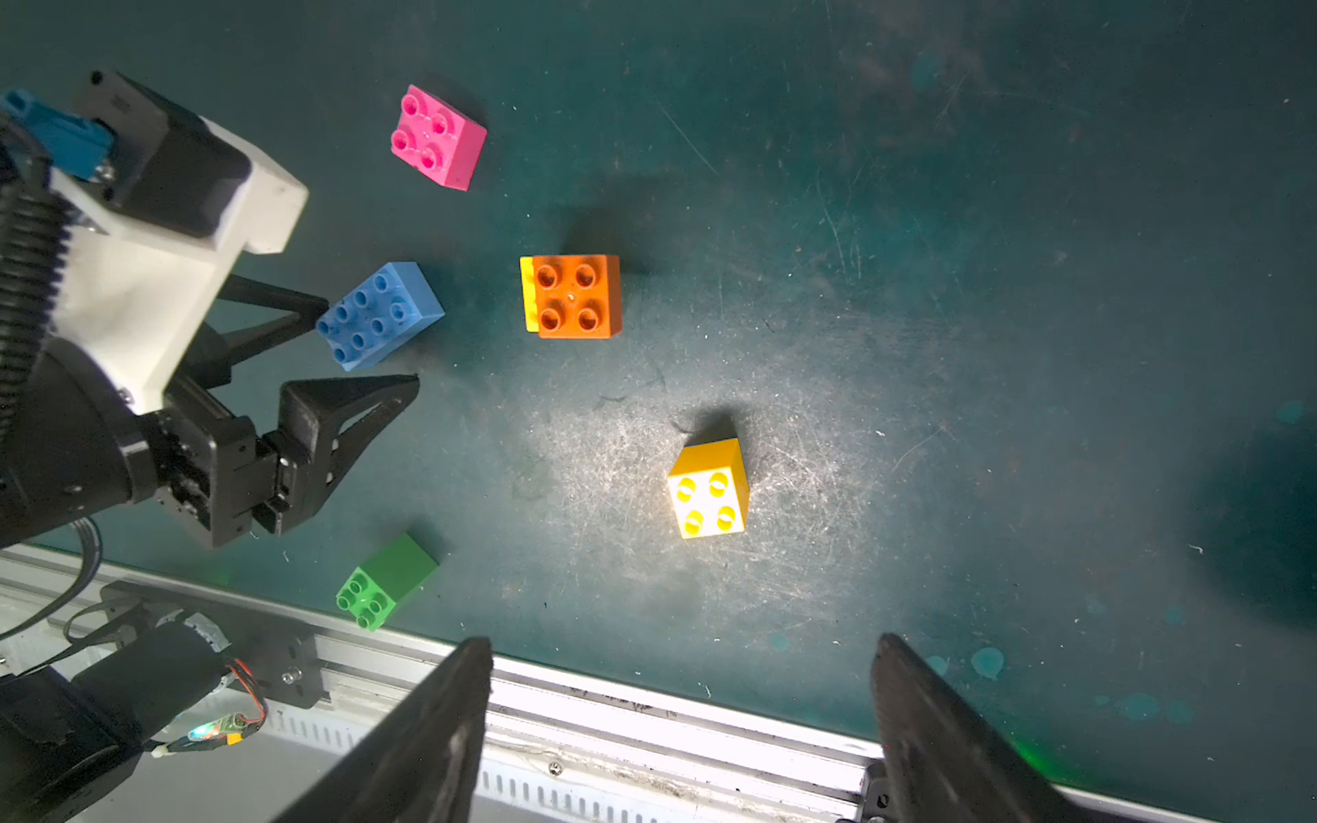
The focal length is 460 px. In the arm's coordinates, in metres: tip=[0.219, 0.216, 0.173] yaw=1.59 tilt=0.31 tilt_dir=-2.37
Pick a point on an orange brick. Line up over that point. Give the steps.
Orange brick: pixel (578, 281)
Going straight down, the gripper lands at: (736, 430)
Offset right in the image ≈ -0.061 m
Offset up in the image ≈ 0.073 m
Image right, in the arm's axes = (cos(yaw), sin(yaw)) = (cos(1.59), sin(1.59)) = (-0.019, 1.000)
Image up, in the arm's axes = (-sin(yaw), cos(yaw)) = (-1.000, -0.019)
Move = offset right × image right + offset up × image up = -0.061 × (-0.019, 1.000) + 0.073 × (-1.000, -0.019) = (-0.072, -0.062) m
Goal = tip + move = (0.219, 0.216) + (-0.072, -0.062) = (0.147, 0.154) m
Length of the move = √((-0.072)² + (-0.062)²) = 0.095 m
Already lined up (within 0.02 m)? 0.095 ≥ 0.02, so no
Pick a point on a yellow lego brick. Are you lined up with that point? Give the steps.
Yellow lego brick: pixel (706, 478)
Going straight down, the gripper lands at: (736, 430)
Offset right in the image ≈ -0.011 m
Offset up in the image ≈ -0.012 m
Image right, in the arm's axes = (cos(yaw), sin(yaw)) = (cos(1.59), sin(1.59)) = (-0.019, 1.000)
Image up, in the arm's axes = (-sin(yaw), cos(yaw)) = (-1.000, -0.019)
Move = offset right × image right + offset up × image up = -0.011 × (-0.019, 1.000) + (-0.012) × (-1.000, -0.019) = (0.012, -0.011) m
Goal = tip + move = (0.219, 0.216) + (0.012, -0.011) = (0.231, 0.205) m
Length of the move = √(0.012² + (-0.011)²) = 0.016 m
Lined up (within 0.02 m)? 0.016 < 0.02, so yes
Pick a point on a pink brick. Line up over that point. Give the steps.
Pink brick: pixel (436, 135)
Going straight down, the gripper lands at: (736, 430)
Offset right in the image ≈ -0.147 m
Offset up in the image ≈ 0.138 m
Image right, in the arm's axes = (cos(yaw), sin(yaw)) = (cos(1.59), sin(1.59)) = (-0.019, 1.000)
Image up, in the arm's axes = (-sin(yaw), cos(yaw)) = (-1.000, -0.019)
Move = offset right × image right + offset up × image up = -0.147 × (-0.019, 1.000) + 0.138 × (-1.000, -0.019) = (-0.135, -0.150) m
Goal = tip + move = (0.219, 0.216) + (-0.135, -0.150) = (0.084, 0.066) m
Length of the move = √((-0.135)² + (-0.150)²) = 0.202 m
Already lined up (within 0.02 m)? 0.202 ≥ 0.02, so no
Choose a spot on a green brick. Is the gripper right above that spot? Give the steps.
Green brick: pixel (386, 578)
Going straight down, the gripper lands at: (736, 430)
Offset right in the image ≈ -0.214 m
Offset up in the image ≈ -0.096 m
Image right, in the arm's axes = (cos(yaw), sin(yaw)) = (cos(1.59), sin(1.59)) = (-0.019, 1.000)
Image up, in the arm's axes = (-sin(yaw), cos(yaw)) = (-1.000, -0.019)
Move = offset right × image right + offset up × image up = -0.214 × (-0.019, 1.000) + (-0.096) × (-1.000, -0.019) = (0.100, -0.212) m
Goal = tip + move = (0.219, 0.216) + (0.100, -0.212) = (0.319, 0.004) m
Length of the move = √(0.100² + (-0.212)²) = 0.234 m
Lined up (within 0.02 m)? 0.234 ≥ 0.02, so no
